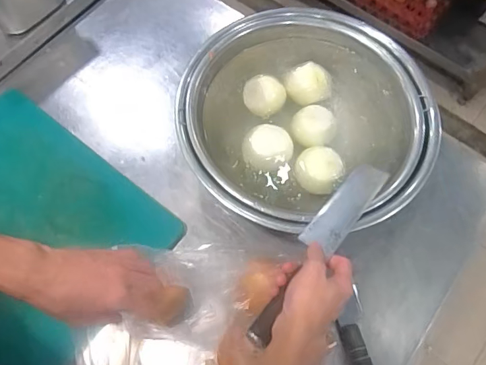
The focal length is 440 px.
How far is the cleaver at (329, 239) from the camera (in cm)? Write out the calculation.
Opposite edges: (373, 166), (249, 337)
True size: about 26.8 cm
Size in pixels = sqrt((373 - 249)^2 + (337 - 166)^2) = 211 px
Depth = focal length * true size / size in pixels = 440 * 26.8 / 211 = 55.9 cm
